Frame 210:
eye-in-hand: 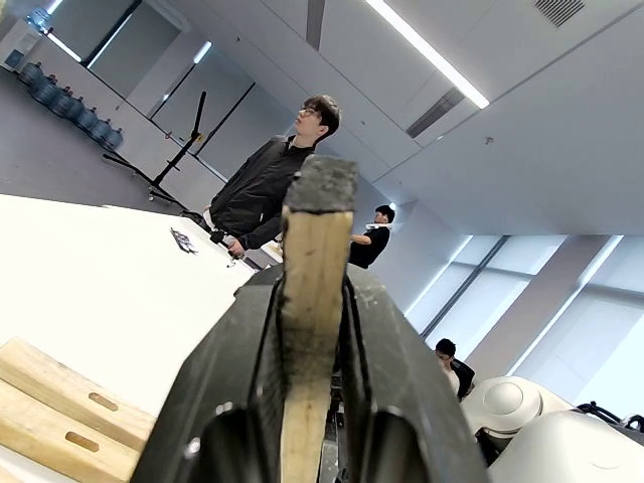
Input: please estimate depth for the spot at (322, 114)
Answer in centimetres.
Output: 153.7 cm.
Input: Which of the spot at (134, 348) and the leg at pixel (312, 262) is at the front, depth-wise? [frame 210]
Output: The leg at pixel (312, 262).
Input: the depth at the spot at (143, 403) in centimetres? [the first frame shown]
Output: 38.1 cm.
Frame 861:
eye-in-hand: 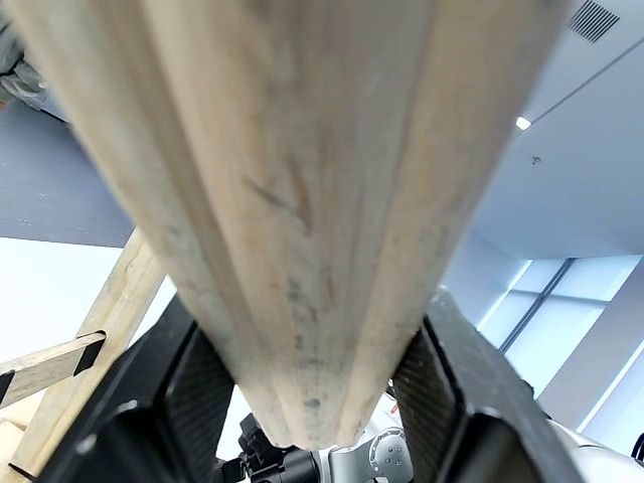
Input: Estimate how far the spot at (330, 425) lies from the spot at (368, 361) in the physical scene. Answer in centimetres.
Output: 3.8 cm.
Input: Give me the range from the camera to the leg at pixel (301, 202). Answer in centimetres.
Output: 4.1 cm.
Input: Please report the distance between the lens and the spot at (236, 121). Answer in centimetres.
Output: 3.5 cm.
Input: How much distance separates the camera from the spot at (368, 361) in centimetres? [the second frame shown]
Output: 6.8 cm.
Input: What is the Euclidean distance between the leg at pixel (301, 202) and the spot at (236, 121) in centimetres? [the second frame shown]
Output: 1.2 cm.
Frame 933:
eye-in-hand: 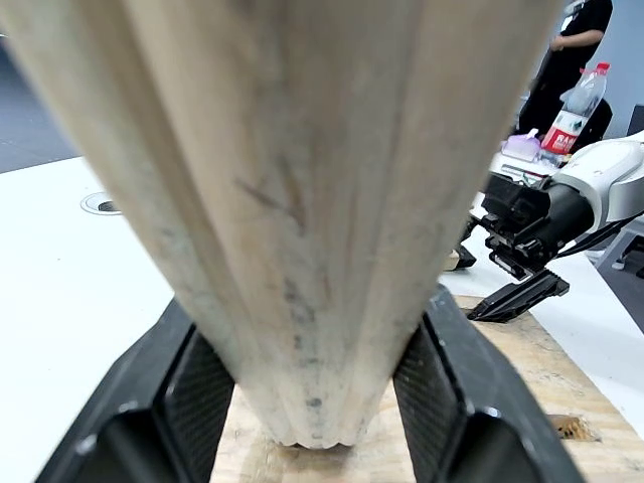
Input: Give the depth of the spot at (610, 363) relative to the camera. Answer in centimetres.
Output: 25.8 cm.
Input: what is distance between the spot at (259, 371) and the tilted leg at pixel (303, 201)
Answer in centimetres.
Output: 4.6 cm.
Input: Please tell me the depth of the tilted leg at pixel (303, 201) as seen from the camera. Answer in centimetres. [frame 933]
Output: 4.1 cm.
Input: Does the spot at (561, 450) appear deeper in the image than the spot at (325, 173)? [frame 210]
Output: Yes.
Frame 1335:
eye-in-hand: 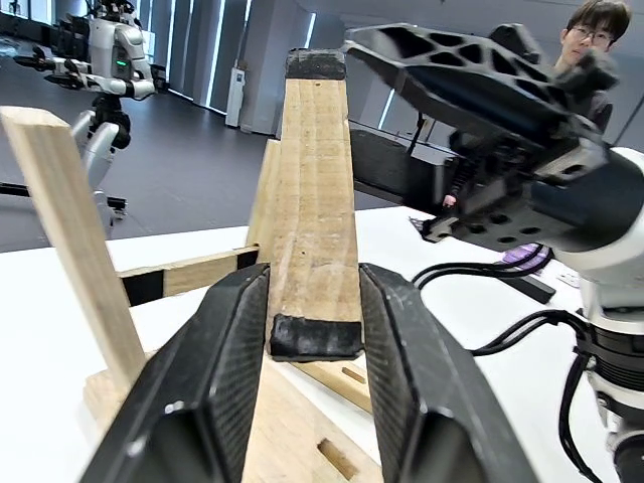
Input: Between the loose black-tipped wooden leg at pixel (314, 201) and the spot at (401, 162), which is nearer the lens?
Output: The loose black-tipped wooden leg at pixel (314, 201).
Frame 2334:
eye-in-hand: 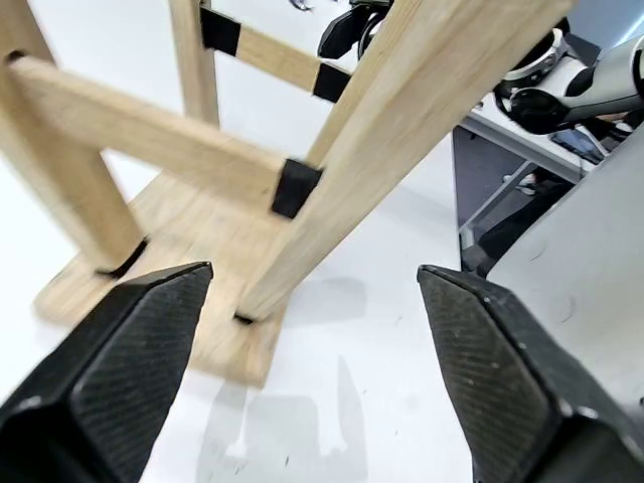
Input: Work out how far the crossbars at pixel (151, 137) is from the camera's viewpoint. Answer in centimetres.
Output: 11.4 cm.
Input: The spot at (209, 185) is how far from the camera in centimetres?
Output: 12.5 cm.
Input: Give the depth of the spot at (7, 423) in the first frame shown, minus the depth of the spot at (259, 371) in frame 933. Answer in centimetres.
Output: 16.4 cm.
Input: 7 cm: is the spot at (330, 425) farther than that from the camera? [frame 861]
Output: Yes.
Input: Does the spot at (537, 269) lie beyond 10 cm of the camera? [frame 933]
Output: Yes.
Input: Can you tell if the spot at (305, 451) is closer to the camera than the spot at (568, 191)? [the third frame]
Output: Yes.
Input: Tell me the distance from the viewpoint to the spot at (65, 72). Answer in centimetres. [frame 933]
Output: 3.2 cm.
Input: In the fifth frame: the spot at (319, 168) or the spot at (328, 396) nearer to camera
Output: The spot at (319, 168).
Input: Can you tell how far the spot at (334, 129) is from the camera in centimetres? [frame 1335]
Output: 13.1 cm.
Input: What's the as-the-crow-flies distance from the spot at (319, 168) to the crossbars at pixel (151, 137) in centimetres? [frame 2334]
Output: 6.4 cm.
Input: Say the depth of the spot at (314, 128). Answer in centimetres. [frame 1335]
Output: 13.2 cm.
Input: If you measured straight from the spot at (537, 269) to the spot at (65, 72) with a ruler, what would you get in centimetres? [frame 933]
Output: 29.1 cm.
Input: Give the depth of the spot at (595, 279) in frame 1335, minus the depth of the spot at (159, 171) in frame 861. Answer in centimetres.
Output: 13.6 cm.
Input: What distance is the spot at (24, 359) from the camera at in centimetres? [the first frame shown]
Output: 29.1 cm.
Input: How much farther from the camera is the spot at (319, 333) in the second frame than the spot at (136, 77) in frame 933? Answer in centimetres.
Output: 2.7 cm.
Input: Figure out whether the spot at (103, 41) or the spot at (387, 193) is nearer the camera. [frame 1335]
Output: The spot at (387, 193).
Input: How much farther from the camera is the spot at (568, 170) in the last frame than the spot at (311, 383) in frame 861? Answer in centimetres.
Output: 75.7 cm.
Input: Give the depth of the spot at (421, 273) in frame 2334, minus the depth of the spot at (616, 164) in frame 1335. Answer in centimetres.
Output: -4.1 cm.
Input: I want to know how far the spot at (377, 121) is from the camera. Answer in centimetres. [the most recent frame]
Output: 8.6 cm.
